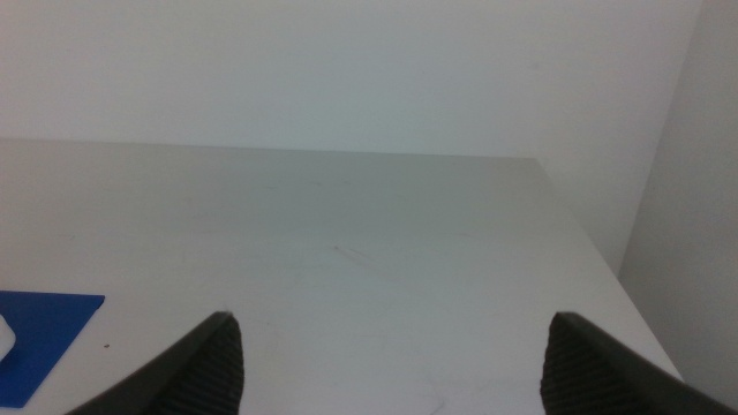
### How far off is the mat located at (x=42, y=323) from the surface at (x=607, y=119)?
approx. 62.2 cm

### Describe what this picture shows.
A mostly bare pale tabletop against white walls, with two dark gripper fingers at the bottom and part of a flat blue item with something white on it at the left edge.

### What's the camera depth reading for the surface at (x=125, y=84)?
approx. 61.9 cm

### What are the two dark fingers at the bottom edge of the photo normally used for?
Gripping and picking things up.

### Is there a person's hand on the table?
No, there isn't.

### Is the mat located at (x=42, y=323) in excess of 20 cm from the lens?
yes

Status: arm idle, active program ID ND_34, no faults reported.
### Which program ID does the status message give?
ND_34

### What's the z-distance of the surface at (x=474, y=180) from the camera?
approx. 60.5 cm

